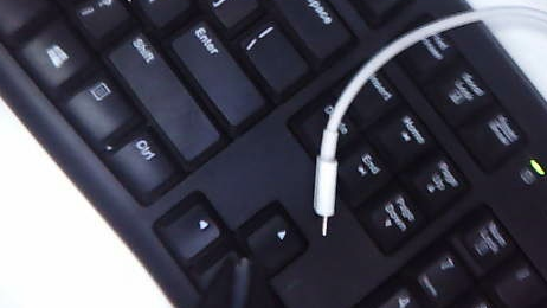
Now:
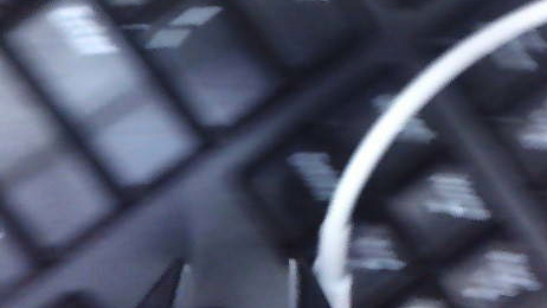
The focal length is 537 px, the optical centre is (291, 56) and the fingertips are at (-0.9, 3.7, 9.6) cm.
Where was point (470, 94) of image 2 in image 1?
[409, 73]
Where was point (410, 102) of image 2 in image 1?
[373, 65]
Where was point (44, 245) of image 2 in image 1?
[182, 163]
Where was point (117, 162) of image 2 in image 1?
[224, 114]
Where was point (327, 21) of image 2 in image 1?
[331, 36]
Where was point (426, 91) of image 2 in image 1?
[382, 60]
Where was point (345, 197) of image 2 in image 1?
[336, 114]
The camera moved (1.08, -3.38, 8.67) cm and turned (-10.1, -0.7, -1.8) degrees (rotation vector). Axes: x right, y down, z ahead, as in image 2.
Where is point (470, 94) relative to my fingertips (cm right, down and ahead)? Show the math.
Match in image 1: (409, 73)
Lens distortion: small
Corrected for the turn = (409, 73) rotated by (10.1, 0.7, 1.8) degrees = (418, -18)
Parallax in y = -18 - 94 = -112 px
Pixels from centre = -18 - 56 = -74 px
Depth = (focal length * move down - pixels from centre * move ahead) / parallax = (537 * (-3.38) - (-74) * 8.67) / (-112) = (-1815.06 - (-641.58)) / (-112) = -1173.48 / (-112) = 10.5 cm
Right of the camera = (x - centre x) * depth / focal length = (470 - 291) * 10.5 / 537 = 3.5 cm
Down from the camera = (y - centre y) * depth / focal length = (94 - 56) * 10.5 / 537 = 0.7 cm
From the fingertips = (right, down, depth) - fingertips = (3.5, 0.7, 10.5) - (-0.9, 3.7, 9.6) = (4.4, -3.0, 0.9) cm
Would the fingertips close on that exact spot? no
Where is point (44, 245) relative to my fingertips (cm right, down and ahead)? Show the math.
Match in image 1: (182, 163)
Lens distortion: small
Corrected for the turn = (182, 163) rotated by (10.1, 0.7, 1.8) degrees = (189, 64)
Parallax in y = 64 - 245 = -181 px
Pixels from centre = 64 - 56 = 8 px
Depth = (focal length * move down - pixels from centre * move ahead) / parallax = (537 * (-3.38) - 8 * 8.67) / (-181) = (-1815.06 - 69.36) / (-181) = -1884.42 / (-181) = 10.4 cm
Right of the camera = (x - centre x) * depth / focal length = (44 - 291) * 10.4 / 537 = -4.8 cm
Down from the camera = (y - centre y) * depth / focal length = (245 - 56) * 10.4 / 537 = 3.7 cm
From the fingertips = (right, down, depth) - fingertips = (-4.8, 3.7, 10.4) - (-0.9, 3.7, 9.6) = (-3.9, 0.0, 0.8) cm
Would the fingertips close on that exact spot? maybe
